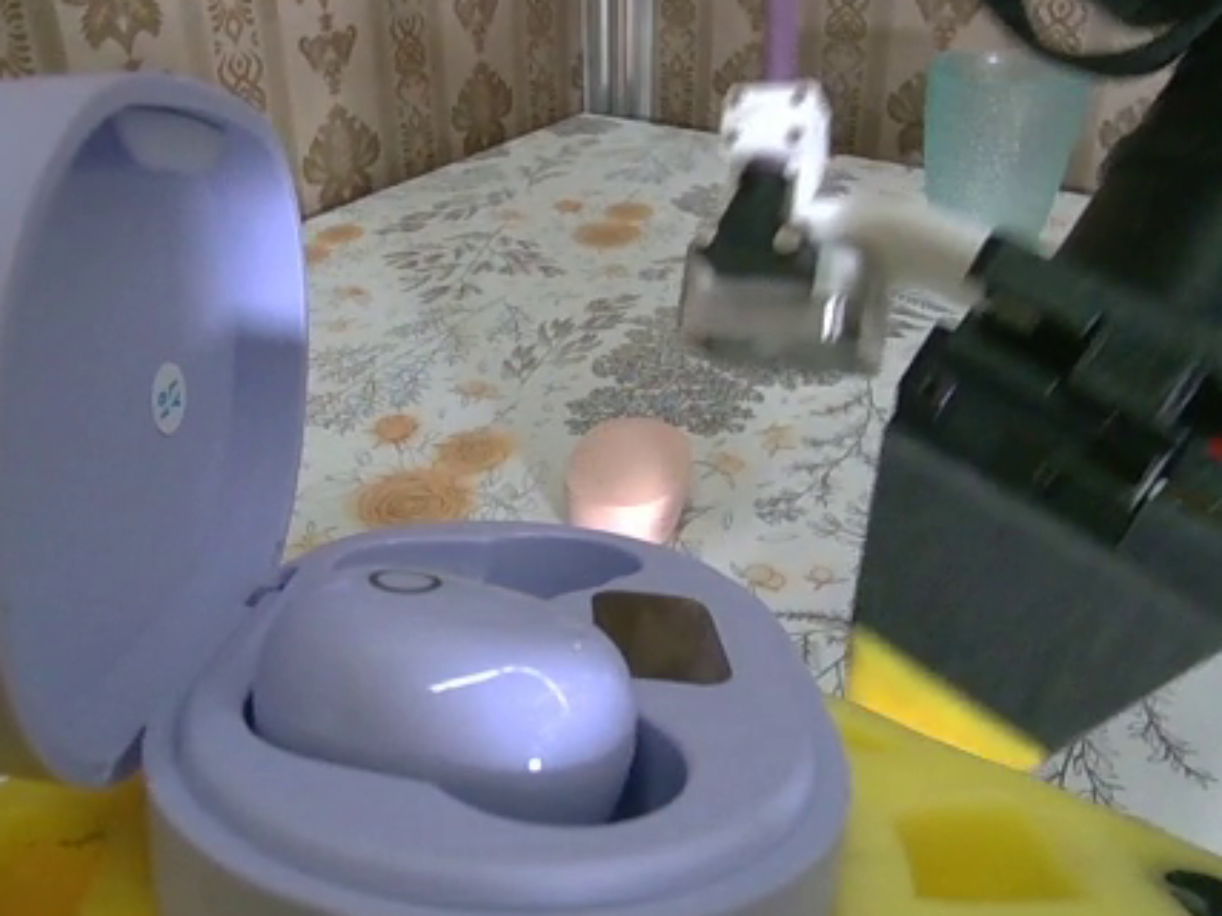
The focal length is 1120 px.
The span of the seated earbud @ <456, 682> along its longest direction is 0.8 inches.
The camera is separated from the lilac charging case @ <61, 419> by 2.7 inches.
